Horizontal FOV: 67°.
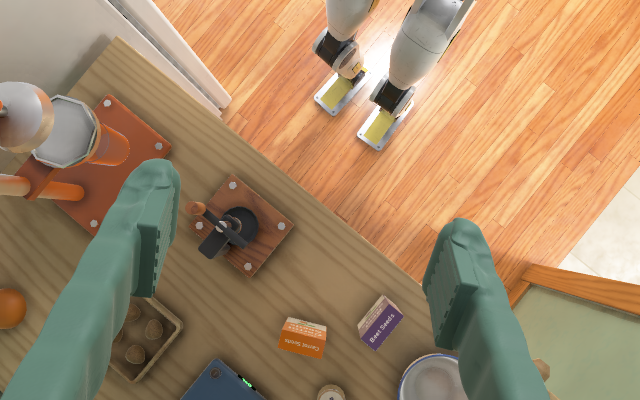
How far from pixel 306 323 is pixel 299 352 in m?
0.087

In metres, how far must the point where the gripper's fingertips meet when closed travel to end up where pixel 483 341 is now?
0.073

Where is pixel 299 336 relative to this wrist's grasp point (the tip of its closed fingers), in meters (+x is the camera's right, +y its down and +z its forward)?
(-0.027, 0.198, 0.569)

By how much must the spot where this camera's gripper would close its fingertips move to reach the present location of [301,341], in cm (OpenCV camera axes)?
(-2.4, 20.6, 56.8)

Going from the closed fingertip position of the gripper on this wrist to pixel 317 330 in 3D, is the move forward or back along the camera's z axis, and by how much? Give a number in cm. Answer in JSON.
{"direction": "forward", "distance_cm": 62.0}

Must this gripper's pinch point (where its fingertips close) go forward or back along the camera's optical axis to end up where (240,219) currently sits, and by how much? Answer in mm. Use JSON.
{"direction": "forward", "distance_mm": 655}

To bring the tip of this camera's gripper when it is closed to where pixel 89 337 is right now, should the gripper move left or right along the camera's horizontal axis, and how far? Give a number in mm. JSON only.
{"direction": "left", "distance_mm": 41}

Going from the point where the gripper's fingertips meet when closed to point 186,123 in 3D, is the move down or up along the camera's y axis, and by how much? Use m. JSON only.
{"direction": "up", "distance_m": 0.148}

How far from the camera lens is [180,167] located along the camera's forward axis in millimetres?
864

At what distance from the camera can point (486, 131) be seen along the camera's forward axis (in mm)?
1764

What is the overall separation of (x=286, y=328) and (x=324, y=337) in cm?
6.1

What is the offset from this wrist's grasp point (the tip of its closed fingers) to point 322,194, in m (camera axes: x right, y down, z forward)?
(0.014, -0.031, 1.594)

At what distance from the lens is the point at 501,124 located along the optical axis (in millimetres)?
1764

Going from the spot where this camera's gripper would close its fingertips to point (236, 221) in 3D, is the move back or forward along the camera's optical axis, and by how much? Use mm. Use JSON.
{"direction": "forward", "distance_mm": 560}

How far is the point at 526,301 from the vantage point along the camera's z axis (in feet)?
5.273

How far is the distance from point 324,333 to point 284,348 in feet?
0.249

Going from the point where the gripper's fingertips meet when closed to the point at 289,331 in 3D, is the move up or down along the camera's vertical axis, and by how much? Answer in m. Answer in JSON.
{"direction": "down", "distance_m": 0.191}

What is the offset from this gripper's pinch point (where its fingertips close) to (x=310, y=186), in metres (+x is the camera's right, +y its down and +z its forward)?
(-0.030, -0.061, 1.596)

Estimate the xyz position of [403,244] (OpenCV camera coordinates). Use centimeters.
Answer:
(30.2, 16.1, 175.4)

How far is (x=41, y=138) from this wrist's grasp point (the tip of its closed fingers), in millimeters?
536
